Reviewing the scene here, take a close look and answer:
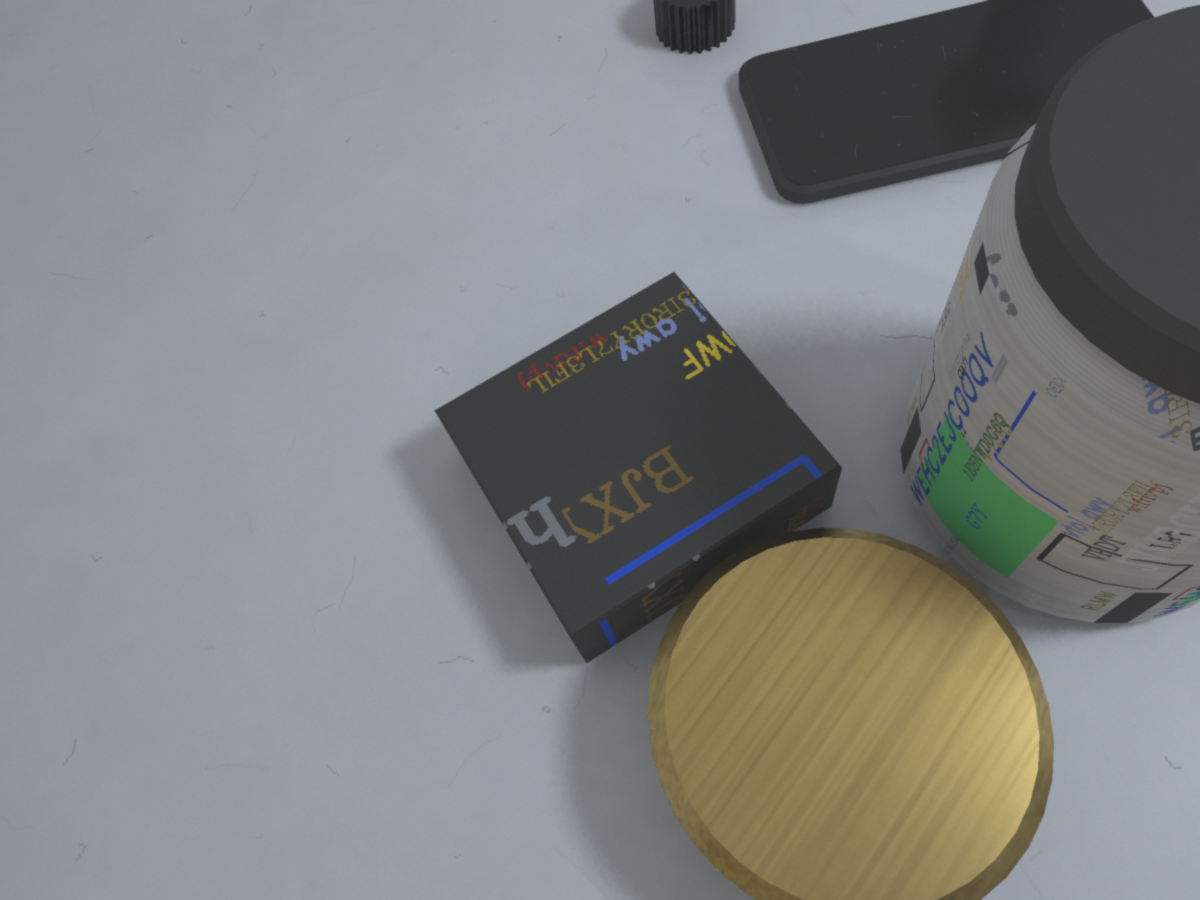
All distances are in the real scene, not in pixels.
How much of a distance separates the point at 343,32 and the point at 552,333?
186 mm

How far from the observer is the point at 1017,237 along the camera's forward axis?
0.511 feet

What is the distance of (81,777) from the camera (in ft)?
0.770

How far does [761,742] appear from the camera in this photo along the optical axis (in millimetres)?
183

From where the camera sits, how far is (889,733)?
0.180 m

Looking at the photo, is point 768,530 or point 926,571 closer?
point 926,571

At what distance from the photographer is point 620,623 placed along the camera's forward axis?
0.716ft

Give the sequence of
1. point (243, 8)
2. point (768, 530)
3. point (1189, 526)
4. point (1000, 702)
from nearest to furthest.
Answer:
point (1189, 526) < point (1000, 702) < point (768, 530) < point (243, 8)

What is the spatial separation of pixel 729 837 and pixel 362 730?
4.15 inches

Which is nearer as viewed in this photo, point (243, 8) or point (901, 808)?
point (901, 808)

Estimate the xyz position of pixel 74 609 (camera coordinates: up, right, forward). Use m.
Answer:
(-0.048, -0.157, 0.258)

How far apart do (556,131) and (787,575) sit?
20.0 cm

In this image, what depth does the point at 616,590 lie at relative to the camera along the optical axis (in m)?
0.210

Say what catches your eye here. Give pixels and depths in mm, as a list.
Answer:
- phone [917, 92]: 294 mm

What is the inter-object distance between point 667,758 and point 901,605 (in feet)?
0.202

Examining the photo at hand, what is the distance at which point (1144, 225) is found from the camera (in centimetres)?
13.5

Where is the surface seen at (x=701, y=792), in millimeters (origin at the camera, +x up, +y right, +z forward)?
(-71, 21, 180)

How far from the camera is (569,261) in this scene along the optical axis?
0.292 meters
